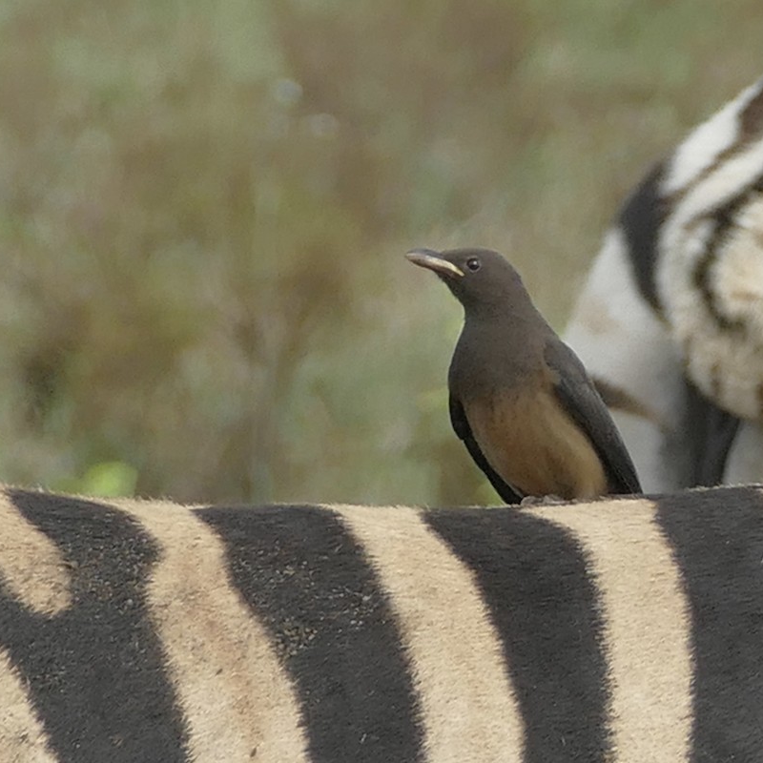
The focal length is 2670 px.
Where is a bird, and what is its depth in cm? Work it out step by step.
Position in the image: (525, 390)
Opposite edges: (446, 251), (582, 498)
Size in pixels = √((582 − 446)² + (498 − 251)²) = 282 px
Physical size ≈ 16.0 cm
Depth = focal length × physical size / size in pixels = 2670 × 16.0 / 282 = 151.5 cm
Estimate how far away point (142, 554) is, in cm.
112.2
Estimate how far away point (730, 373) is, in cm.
139.3
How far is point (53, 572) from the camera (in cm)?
110.4
